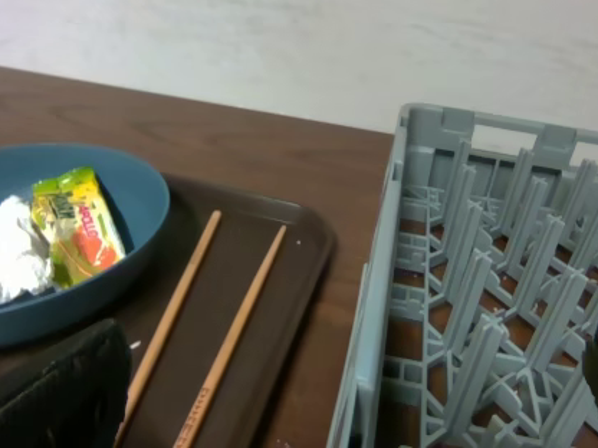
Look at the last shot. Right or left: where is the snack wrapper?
left

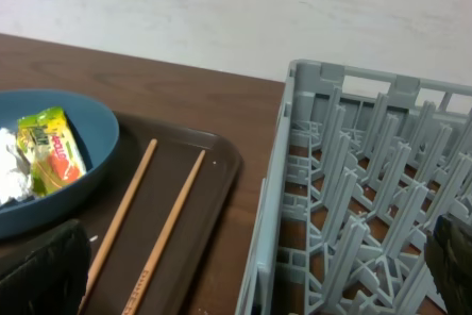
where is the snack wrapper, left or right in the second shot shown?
left

